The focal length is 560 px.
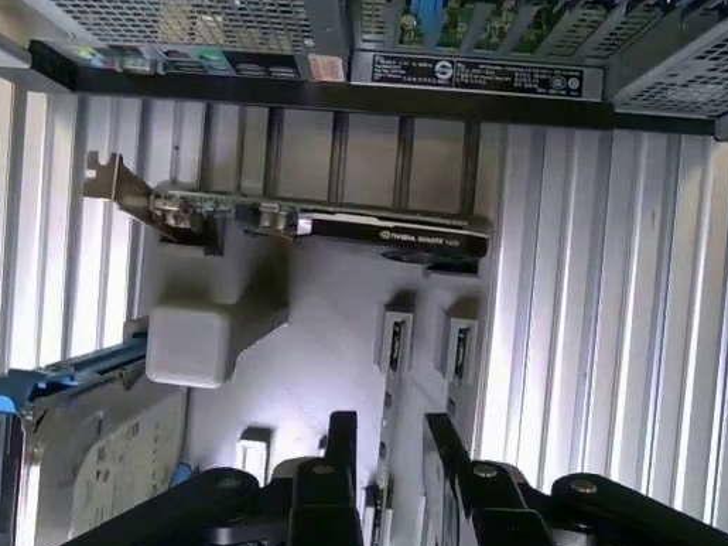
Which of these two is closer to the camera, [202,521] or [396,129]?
[202,521]

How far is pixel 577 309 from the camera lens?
33.8cm

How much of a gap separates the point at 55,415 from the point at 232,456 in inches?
6.05

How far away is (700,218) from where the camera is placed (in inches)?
13.18

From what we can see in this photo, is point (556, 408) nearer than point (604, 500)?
No

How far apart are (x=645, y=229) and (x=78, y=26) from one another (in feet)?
1.07

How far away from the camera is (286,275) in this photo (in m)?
0.33

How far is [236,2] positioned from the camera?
0.733 feet

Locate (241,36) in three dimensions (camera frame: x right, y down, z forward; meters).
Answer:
(-0.058, -0.112, 0.261)

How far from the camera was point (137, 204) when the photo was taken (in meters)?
0.23

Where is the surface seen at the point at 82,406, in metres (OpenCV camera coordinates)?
(-0.108, 0.051, 0.209)

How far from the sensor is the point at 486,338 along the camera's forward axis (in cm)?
33.8

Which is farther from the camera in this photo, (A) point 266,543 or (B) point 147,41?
(B) point 147,41

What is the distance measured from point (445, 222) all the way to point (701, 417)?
214mm

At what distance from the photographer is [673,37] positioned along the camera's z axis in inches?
9.58

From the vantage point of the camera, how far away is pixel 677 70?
0.26 meters

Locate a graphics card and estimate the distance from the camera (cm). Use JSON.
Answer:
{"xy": [323, 221], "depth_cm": 25.4}

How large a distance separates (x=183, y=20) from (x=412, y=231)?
0.14 m
